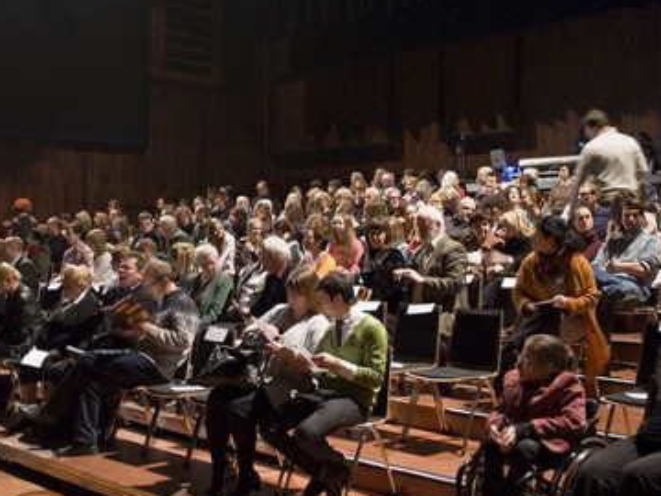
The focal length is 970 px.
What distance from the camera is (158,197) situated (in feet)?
49.0

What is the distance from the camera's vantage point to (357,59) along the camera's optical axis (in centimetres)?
1470

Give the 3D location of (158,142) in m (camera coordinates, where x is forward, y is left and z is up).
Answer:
(15.02, 2.65, 1.63)

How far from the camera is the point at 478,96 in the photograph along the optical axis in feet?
44.4

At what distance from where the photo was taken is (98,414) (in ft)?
18.1

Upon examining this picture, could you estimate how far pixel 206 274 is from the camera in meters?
5.99

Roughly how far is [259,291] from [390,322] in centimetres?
83

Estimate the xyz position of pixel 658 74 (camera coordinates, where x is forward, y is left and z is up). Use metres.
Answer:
(11.65, -3.88, 2.05)

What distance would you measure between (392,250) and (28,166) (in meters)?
8.98

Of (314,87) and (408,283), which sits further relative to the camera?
(314,87)

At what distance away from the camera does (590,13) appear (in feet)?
38.5

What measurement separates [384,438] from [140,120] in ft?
34.0

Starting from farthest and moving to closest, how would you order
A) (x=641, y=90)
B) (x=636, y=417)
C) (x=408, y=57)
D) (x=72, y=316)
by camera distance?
(x=408, y=57), (x=641, y=90), (x=72, y=316), (x=636, y=417)

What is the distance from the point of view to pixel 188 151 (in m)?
15.4

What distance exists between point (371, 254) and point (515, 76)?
7.67m

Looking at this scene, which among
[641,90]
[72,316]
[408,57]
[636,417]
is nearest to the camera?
[636,417]

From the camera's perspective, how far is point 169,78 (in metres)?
15.1

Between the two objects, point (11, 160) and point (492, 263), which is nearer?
point (492, 263)

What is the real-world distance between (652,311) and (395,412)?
70.9 inches

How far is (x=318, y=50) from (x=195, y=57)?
6.97ft

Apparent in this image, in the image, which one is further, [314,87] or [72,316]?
[314,87]

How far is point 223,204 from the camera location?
38.2 feet

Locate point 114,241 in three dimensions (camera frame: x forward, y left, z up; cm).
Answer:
(1098, 244, 7)
